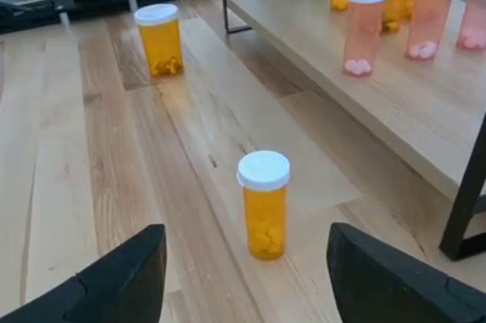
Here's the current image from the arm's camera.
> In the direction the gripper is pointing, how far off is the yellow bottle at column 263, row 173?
10.4 centimetres
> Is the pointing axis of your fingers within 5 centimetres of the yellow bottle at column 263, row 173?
Yes
